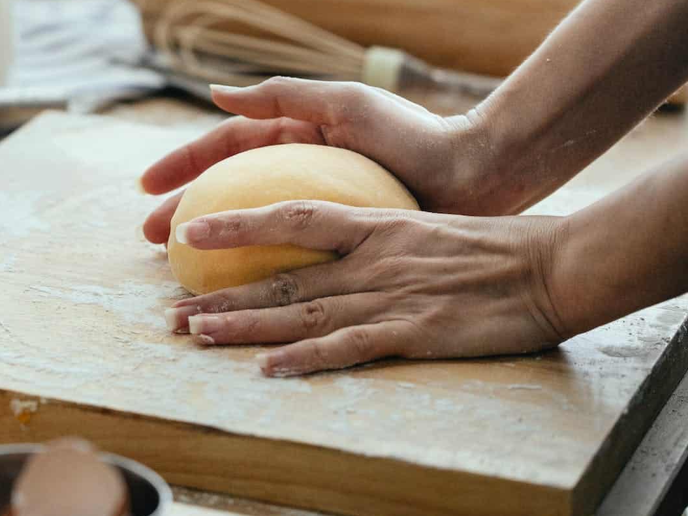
Q: If I drew a straight line from the ball of dough near (272, 188) to the whisk near (293, 51), how long would it be?
A) 64.1 cm
B) 25.1 cm
C) 40.1 cm
A: C) 40.1 cm
Q: The ball of dough near (272, 188) and the whisk near (293, 51): which of them is farther from the lens?
A) the whisk
B) the ball of dough
A: A) the whisk
